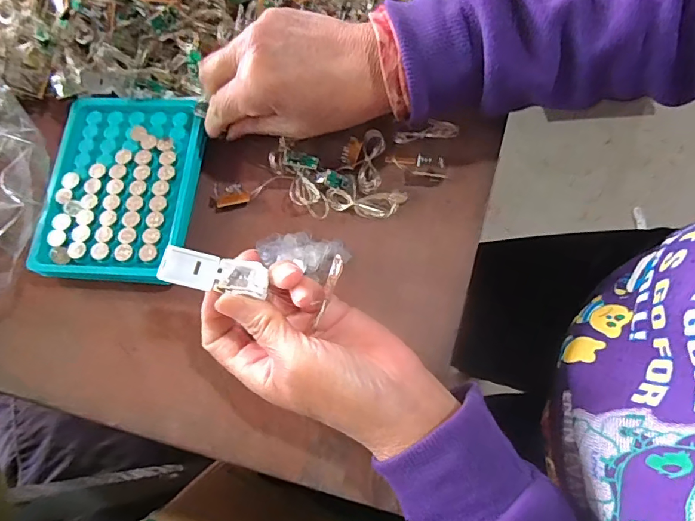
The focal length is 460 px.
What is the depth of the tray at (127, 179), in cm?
31.5
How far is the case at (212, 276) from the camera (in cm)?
24.4
